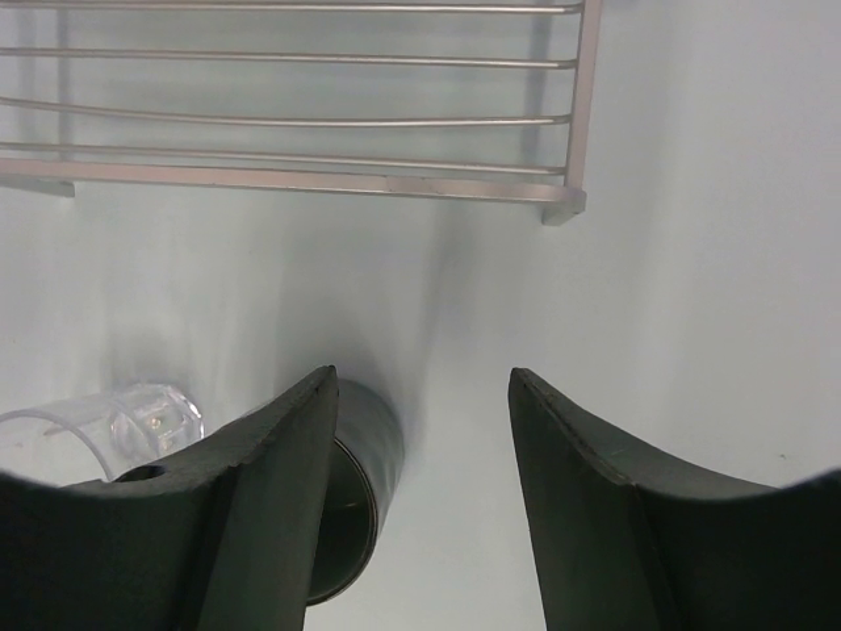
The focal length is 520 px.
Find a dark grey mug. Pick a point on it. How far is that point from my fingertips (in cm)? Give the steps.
Where the fingertips would meet: at (422, 376), depth ≈ 14.9 cm
Dark grey mug: at (369, 452), depth ≈ 23.7 cm
Ahead = object depth - fingertip depth = 23.7 - 14.9 = 8.8 cm
Right of the fingertips ≈ -2.5 cm
Down from the fingertips ≈ 4.5 cm
Distance = √(ahead² + right² + down²) = √(8.8² + (-2.5)² + 4.5²) = 10.2 cm
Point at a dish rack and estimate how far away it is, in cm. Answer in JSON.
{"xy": [480, 183], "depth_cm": 19.1}
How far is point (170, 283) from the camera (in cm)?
31.1
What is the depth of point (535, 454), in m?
0.115
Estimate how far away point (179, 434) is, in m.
0.302
